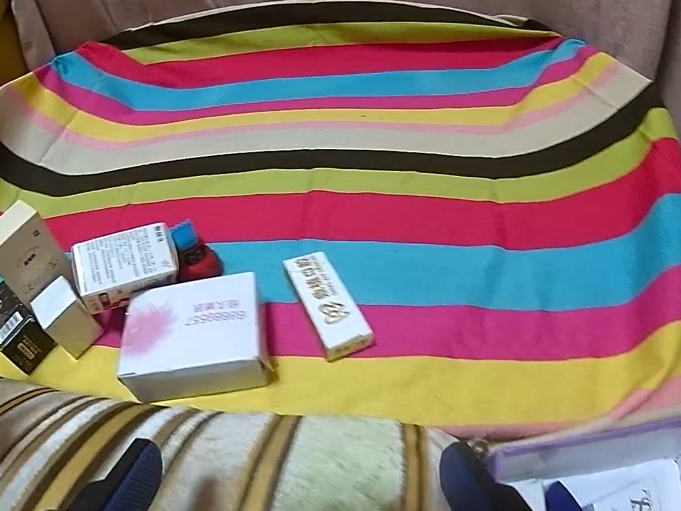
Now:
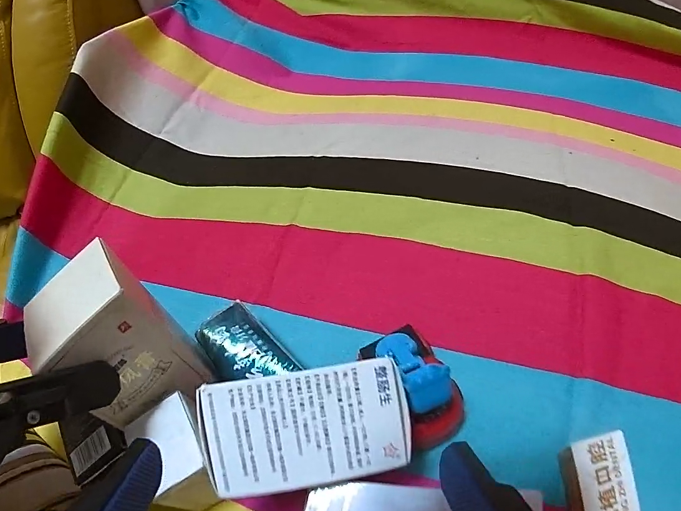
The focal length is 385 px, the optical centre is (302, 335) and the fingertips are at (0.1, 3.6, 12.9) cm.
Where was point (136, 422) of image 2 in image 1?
[38, 297]
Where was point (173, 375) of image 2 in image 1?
[59, 269]
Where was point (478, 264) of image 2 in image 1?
[240, 200]
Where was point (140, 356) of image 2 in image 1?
[42, 253]
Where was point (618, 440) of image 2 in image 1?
[320, 256]
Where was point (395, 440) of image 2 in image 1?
[167, 259]
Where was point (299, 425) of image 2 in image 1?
[120, 255]
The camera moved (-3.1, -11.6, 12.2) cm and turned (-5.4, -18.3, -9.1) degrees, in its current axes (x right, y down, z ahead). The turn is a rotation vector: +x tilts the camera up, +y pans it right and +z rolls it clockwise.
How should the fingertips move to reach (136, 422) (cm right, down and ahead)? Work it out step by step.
Same point in image 1: (38, 297)
Lens distortion: too large to triangulate
Estimated depth ~ 15.6 cm
Right of the camera ~ -7.4 cm
Down from the camera ~ 3.9 cm
From the fingertips = (right, down, depth) - fingertips = (-7.4, 3.9, 15.6) - (0.1, 3.6, 12.9) = (-7.5, 0.3, 2.7) cm
Between the fingers? no
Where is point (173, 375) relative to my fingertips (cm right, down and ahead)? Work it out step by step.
Same point in image 1: (59, 269)
Lens distortion: too large to triangulate
Estimated depth ~ 16.0 cm
Right of the camera ~ -5.6 cm
Down from the camera ~ 1.7 cm
From the fingertips = (right, down, depth) - fingertips = (-5.6, 1.7, 16.0) - (0.1, 3.6, 12.9) = (-5.7, -1.9, 3.1) cm
Between the fingers? no
